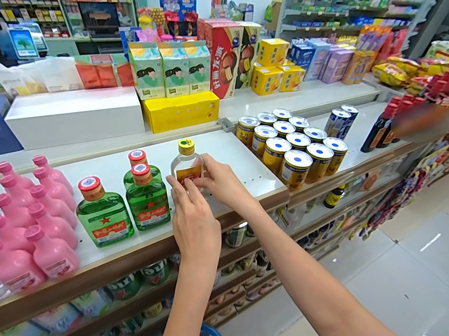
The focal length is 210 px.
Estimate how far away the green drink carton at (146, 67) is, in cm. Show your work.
Opposite edges: (142, 42), (151, 98)
True size: about 16.0 cm
Size in the image = sqrt((151 - 142)^2 + (98 - 42)^2) = 57 px
Distance from the camera = focal length * true size / size in the image = 210 * 16.0 / 57 = 58.9 cm
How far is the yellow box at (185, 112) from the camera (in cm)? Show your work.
Opposite edges: (145, 116), (219, 106)
True size: about 23.0 cm
Size in the image = sqrt((219 - 145)^2 + (116 - 106)^2) = 75 px
Distance from the camera = focal length * true size / size in the image = 210 * 23.0 / 75 = 64.4 cm
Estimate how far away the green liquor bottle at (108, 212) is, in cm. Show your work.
Opposite edges: (87, 176), (114, 242)
True size: about 11.2 cm
Size in the image = sqrt((114 - 87)^2 + (242 - 176)^2) = 71 px
Distance from the camera = focal length * true size / size in the image = 210 * 11.2 / 71 = 33.1 cm
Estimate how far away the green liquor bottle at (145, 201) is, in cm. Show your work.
Opposite edges: (135, 165), (157, 226)
True size: about 10.9 cm
Size in the image = sqrt((157 - 135)^2 + (226 - 165)^2) = 65 px
Distance from the camera = focal length * true size / size in the image = 210 * 10.9 / 65 = 35.2 cm
